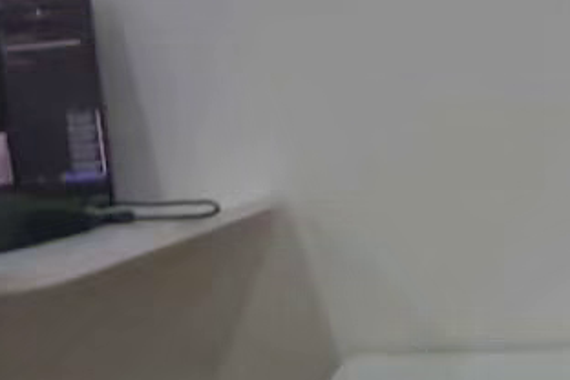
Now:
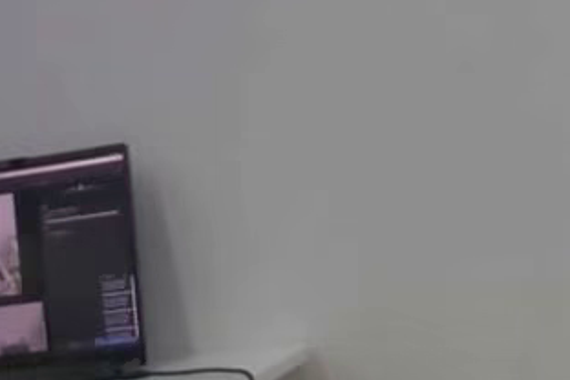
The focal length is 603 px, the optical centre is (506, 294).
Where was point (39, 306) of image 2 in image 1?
[2, 137]
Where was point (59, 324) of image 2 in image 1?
[24, 156]
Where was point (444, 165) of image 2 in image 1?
[417, 11]
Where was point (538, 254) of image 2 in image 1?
[506, 110]
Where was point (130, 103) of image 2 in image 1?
out of view
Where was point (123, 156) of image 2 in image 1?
out of view
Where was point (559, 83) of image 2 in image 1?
out of view
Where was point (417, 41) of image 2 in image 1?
out of view
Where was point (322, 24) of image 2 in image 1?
out of view
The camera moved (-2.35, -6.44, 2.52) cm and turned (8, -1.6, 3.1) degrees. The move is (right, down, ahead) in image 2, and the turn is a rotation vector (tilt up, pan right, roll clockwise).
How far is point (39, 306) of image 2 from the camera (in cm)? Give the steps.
Same point in image 1: (2, 137)
Lens distortion: too large to triangulate
Depth ≈ 68.4 cm
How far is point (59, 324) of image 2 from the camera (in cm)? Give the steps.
Same point in image 1: (24, 156)
Lens distortion: too large to triangulate
Depth ≈ 68.0 cm
